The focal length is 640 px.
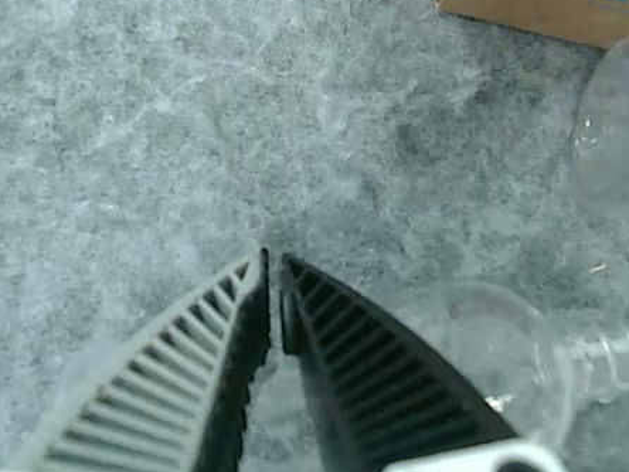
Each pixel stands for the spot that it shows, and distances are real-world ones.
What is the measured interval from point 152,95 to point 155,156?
16 mm

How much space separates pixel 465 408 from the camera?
0.10 metres

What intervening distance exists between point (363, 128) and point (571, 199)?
2.18 inches

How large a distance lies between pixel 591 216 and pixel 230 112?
0.308 ft

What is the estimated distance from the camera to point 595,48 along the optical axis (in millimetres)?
166

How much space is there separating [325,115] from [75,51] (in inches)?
2.54

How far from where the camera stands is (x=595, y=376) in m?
0.15

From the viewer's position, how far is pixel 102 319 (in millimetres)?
153

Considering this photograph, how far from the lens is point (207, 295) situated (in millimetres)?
127

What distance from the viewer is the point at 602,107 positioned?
0.15 m

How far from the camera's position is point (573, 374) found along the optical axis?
0.15m

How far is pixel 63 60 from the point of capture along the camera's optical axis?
0.525 ft

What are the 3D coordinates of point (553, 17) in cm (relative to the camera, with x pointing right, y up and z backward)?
(6.4, 5.9, -16.8)

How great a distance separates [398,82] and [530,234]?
0.05 meters

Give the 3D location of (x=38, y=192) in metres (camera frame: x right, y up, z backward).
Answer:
(-0.066, 0.011, -0.156)

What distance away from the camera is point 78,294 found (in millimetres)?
153

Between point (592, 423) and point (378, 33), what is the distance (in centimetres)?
10.9

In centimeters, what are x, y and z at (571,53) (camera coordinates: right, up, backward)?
(6.8, 4.8, -16.5)
